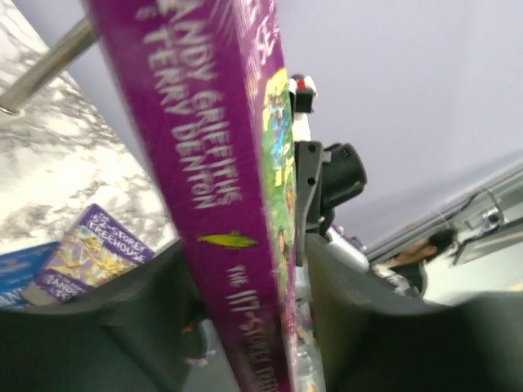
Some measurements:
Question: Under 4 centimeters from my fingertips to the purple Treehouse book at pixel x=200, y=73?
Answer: No

